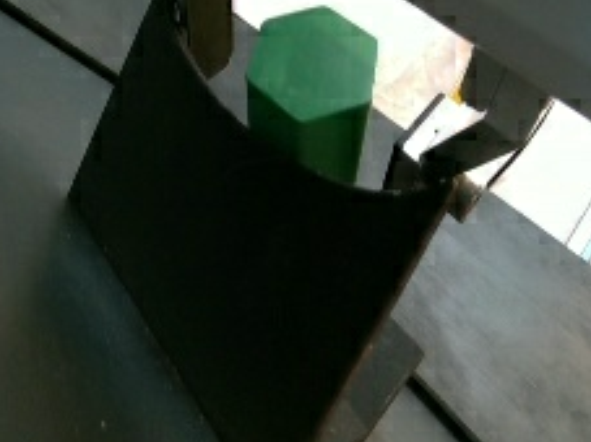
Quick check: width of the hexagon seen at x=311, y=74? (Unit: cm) Looks like 3.5 centimeters.
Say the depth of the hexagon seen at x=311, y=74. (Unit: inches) It's about 4.6 inches away.
